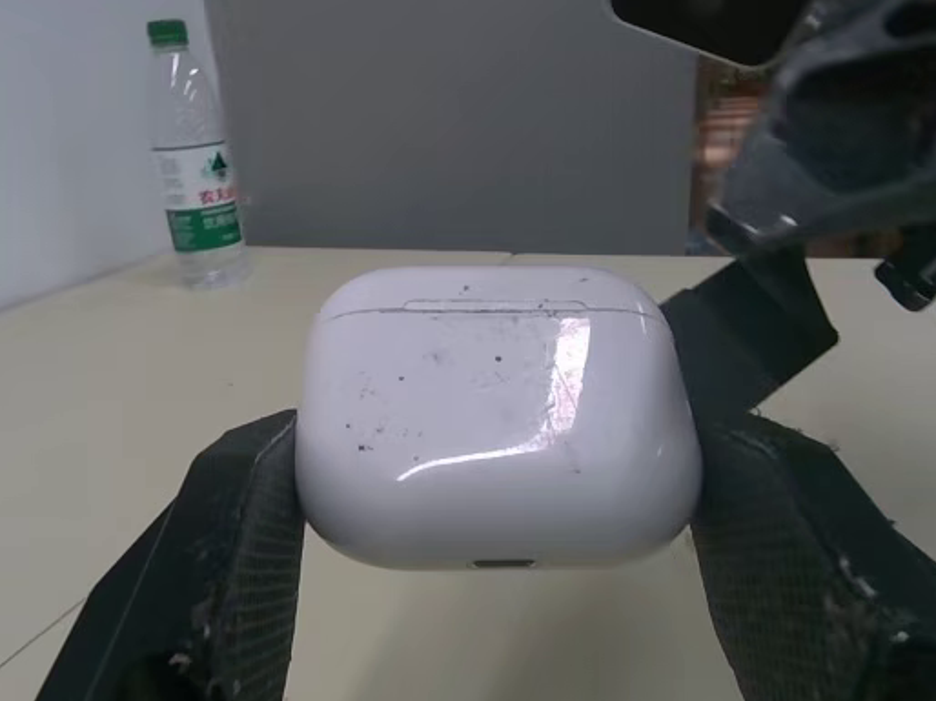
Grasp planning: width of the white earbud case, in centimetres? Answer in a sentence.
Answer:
Measured across, the white earbud case comes to 4.8 cm.
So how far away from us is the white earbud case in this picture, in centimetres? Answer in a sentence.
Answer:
The camera is separated from the white earbud case by 8.3 cm.
